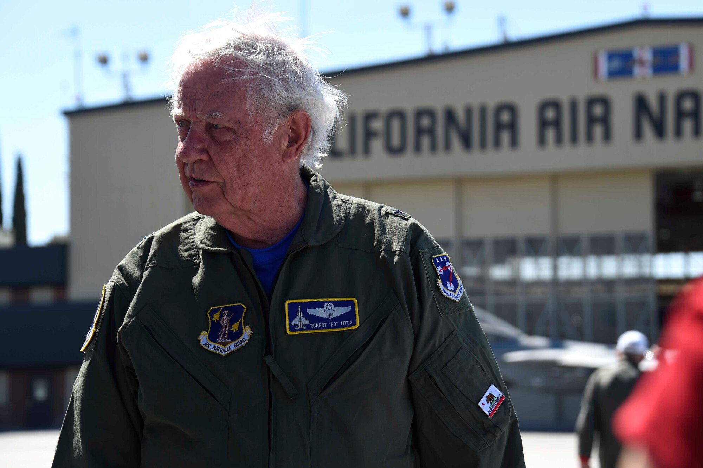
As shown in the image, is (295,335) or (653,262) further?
(653,262)

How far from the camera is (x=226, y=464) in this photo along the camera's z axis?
2.19 meters

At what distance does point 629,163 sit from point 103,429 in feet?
70.7

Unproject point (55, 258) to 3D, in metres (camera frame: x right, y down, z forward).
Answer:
(-9.92, 0.83, 26.31)

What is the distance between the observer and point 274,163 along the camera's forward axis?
2.45 m

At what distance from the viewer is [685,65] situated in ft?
71.0

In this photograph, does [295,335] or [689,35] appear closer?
[295,335]

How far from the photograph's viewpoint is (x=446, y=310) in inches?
95.0

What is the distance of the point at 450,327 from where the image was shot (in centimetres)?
241

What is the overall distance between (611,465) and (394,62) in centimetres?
1853

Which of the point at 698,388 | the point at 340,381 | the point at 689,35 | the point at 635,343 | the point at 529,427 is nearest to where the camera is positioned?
the point at 698,388

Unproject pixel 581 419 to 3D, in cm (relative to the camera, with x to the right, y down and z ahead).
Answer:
(212, 171, 727)

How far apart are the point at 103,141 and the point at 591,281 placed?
16.4 meters

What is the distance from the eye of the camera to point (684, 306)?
0.82 meters

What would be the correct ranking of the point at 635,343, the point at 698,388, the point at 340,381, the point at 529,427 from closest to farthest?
the point at 698,388, the point at 340,381, the point at 635,343, the point at 529,427

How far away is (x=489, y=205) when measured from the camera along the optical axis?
23656 mm

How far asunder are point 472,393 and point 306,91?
1.08 meters

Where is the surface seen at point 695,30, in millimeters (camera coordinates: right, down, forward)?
(9437, -5580, 21609)

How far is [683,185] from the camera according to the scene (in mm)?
23781

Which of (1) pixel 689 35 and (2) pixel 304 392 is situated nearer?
(2) pixel 304 392

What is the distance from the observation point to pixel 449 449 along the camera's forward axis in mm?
2340

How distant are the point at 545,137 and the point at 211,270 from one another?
21.3 m

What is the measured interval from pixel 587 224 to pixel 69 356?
16.1 meters
